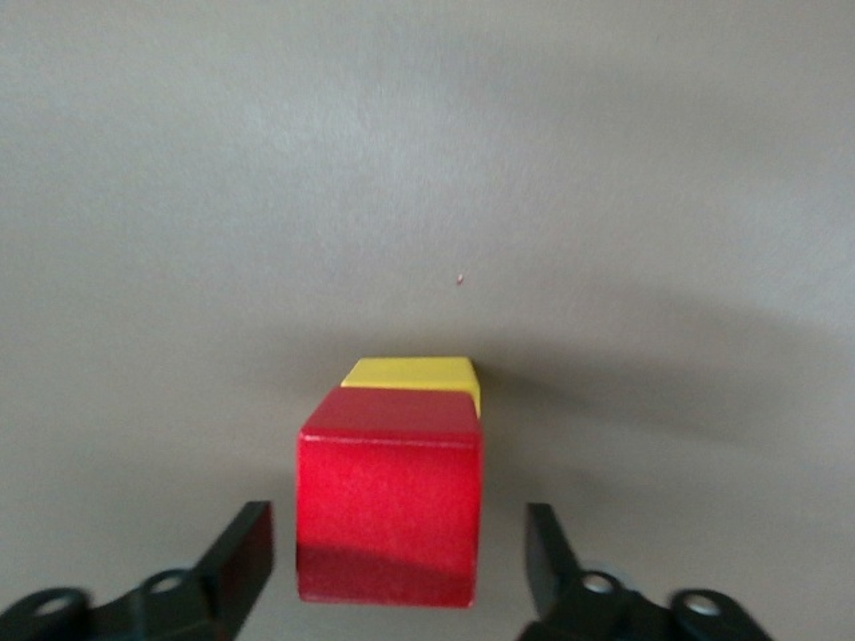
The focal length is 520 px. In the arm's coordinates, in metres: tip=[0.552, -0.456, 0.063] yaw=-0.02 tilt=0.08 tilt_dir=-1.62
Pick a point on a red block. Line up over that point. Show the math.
Red block: pixel (388, 516)
Going straight down, the gripper lands at: (399, 521)
Error right in the image ~ 0.000 m
Error up in the image ~ 0.020 m
Image right, in the arm's axes = (cos(yaw), sin(yaw)) = (cos(-0.02), sin(-0.02)) = (1.000, -0.020)
Image up, in the arm's axes = (-sin(yaw), cos(yaw)) = (0.020, 1.000)
Move = error right * image right + error up * image up = 0.000 * (1.000, -0.020) + 0.020 * (0.020, 1.000) = (0.000, 0.020) m
Target = tip + move = (0.552, -0.456) + (0.000, 0.020) = (0.552, -0.436) m
Distance to move = sqrt(0.000**2 + 0.020**2) = 0.02000 m
Already lined up (within 0.02 m)? 0.02000 >= 0.02, so no
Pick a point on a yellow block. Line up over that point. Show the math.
Yellow block: pixel (416, 375)
Going straight down, the gripper lands at: (399, 521)
Error right in the image ~ 0.005 m
Error up in the image ~ 0.037 m
Image right, in the arm's axes = (cos(yaw), sin(yaw)) = (cos(-0.02), sin(-0.02)) = (1.000, -0.020)
Image up, in the arm's axes = (-sin(yaw), cos(yaw)) = (0.020, 1.000)
Move = error right * image right + error up * image up = 0.005 * (1.000, -0.020) + 0.037 * (0.020, 1.000) = (0.006, 0.037) m
Target = tip + move = (0.552, -0.456) + (0.006, 0.037) = (0.558, -0.419) m
Distance to move = sqrt(0.006**2 + 0.037**2) = 0.037 m
Already lined up (within 0.02 m)? 0.037 >= 0.02, so no
